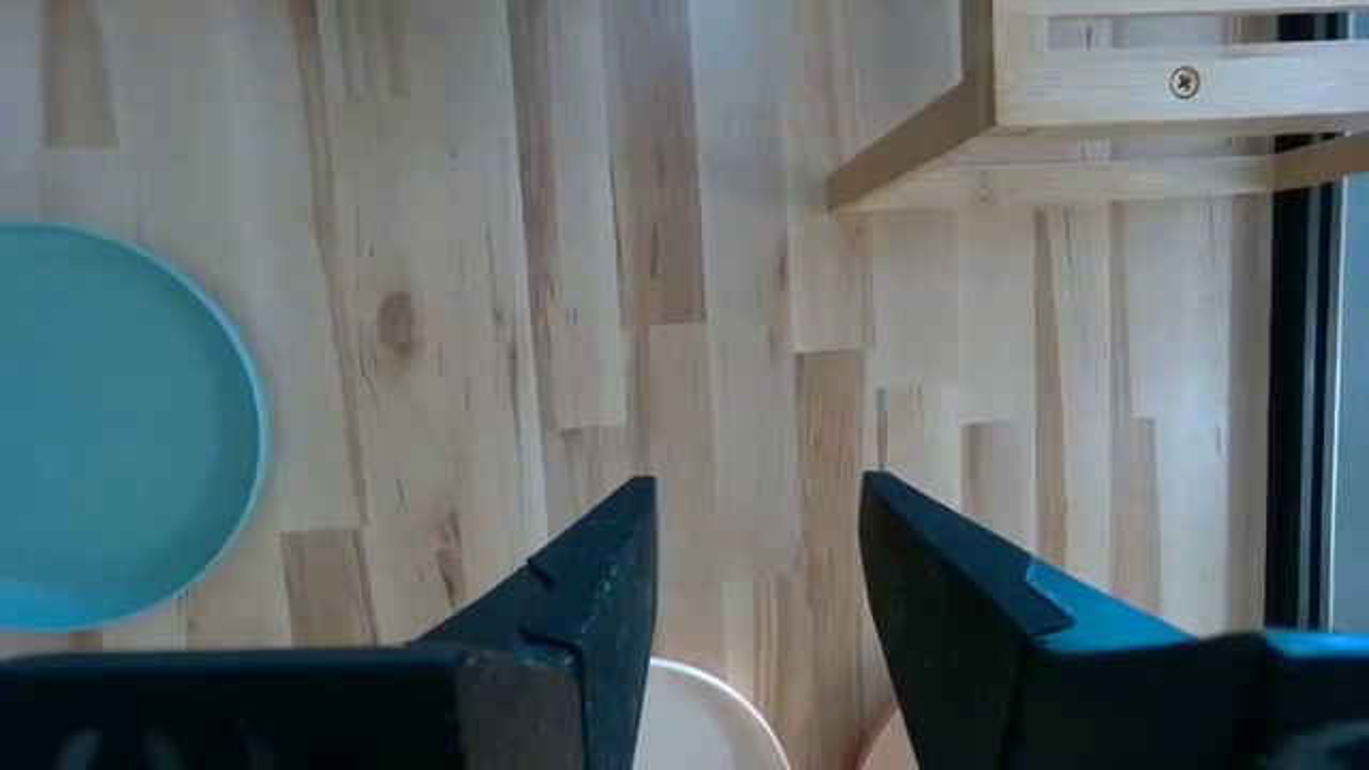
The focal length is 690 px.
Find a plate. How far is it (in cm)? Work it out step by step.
Pixel: (135, 430)
Edges: (134, 247), (134, 612)
Apparent size = 612 - 247 = 365 px
Real size ≈ 17.3 cm
Distance = focal length × real size / apparent size = 690 × 17.3 / 365 = 32.7 cm
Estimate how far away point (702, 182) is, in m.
0.35
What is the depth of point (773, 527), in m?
0.37
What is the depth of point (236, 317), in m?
0.33
